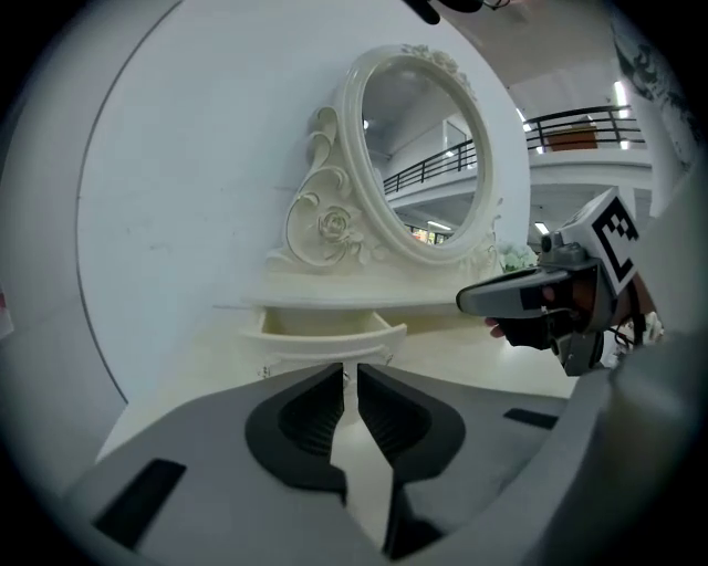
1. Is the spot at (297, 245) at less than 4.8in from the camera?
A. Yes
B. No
B
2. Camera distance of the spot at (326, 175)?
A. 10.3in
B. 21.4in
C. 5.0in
A
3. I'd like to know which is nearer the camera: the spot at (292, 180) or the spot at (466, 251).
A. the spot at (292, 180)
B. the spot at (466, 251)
A
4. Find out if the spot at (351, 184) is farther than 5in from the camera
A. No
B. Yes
B
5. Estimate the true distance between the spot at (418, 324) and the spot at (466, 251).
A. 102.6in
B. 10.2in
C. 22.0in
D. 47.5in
B
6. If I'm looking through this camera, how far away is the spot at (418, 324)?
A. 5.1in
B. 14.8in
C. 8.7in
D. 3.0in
B
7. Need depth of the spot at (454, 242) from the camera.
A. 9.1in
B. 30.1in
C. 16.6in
C
